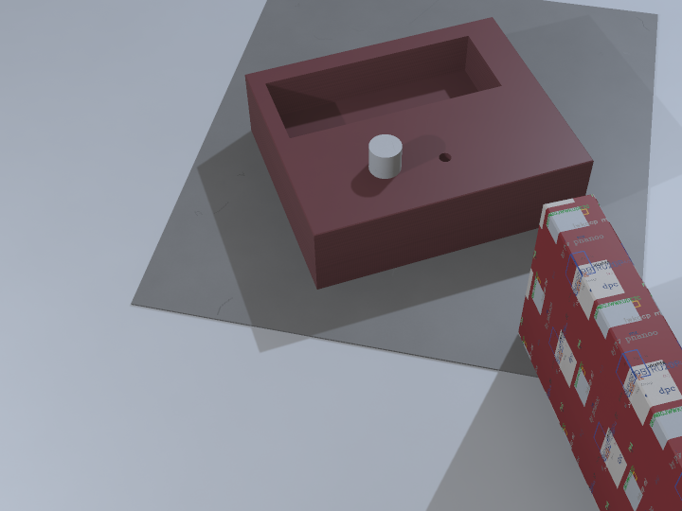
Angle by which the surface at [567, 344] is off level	90°
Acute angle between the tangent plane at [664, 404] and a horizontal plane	0°
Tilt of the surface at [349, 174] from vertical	90°
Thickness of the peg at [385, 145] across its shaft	1.7 cm
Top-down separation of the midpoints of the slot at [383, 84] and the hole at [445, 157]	6.8 cm
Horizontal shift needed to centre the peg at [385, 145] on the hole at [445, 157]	3.3 cm
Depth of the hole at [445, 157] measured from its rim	0.4 cm
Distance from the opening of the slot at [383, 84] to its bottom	2.7 cm
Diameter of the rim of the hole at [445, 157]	0.7 cm
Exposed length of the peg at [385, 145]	1.6 cm
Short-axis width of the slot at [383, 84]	4.8 cm
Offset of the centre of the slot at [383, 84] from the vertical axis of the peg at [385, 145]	6.6 cm
